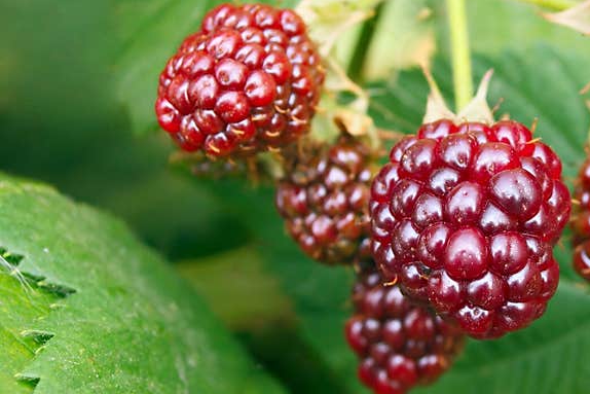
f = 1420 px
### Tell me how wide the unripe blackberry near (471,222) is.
1.8 cm.

